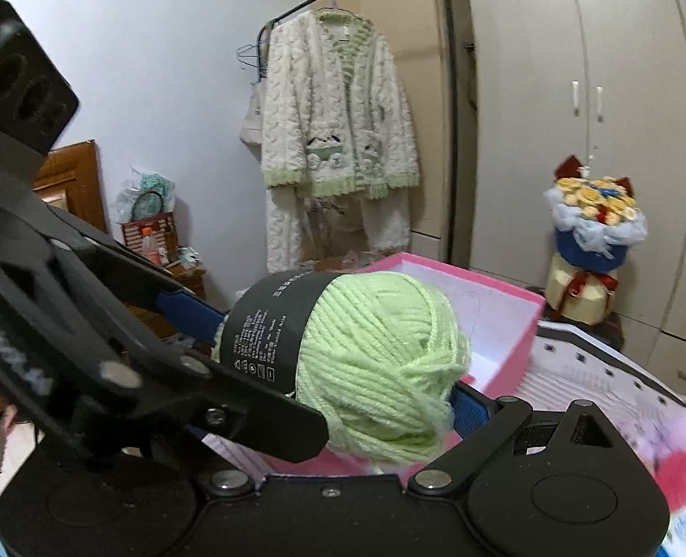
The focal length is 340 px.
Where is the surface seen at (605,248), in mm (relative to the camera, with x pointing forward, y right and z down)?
(587, 571, -75)

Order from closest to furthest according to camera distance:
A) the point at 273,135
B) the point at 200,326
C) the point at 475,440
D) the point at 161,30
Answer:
the point at 475,440 → the point at 200,326 → the point at 273,135 → the point at 161,30

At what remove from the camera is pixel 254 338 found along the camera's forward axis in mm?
120

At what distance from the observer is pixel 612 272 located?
64.7cm

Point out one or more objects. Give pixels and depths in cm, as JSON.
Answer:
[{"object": "yarn", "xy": [381, 365], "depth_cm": 10.2}, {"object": "hanging robe", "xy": [335, 135], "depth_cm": 99.4}]

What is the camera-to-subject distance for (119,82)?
3.330ft

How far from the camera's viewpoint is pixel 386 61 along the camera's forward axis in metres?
1.02

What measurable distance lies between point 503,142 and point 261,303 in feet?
3.35

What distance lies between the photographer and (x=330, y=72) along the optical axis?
0.93m

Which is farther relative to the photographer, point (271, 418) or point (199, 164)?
point (199, 164)

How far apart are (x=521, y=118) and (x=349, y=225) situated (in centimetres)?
88.3

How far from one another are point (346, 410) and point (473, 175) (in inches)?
47.73

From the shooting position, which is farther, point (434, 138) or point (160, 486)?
point (434, 138)

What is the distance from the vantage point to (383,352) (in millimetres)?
106

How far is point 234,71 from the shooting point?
1305 mm

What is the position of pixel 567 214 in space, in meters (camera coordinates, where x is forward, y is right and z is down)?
(0.617, 0.481, -0.145)

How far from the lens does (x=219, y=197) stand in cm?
147.1

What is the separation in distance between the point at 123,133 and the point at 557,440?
1.54 meters
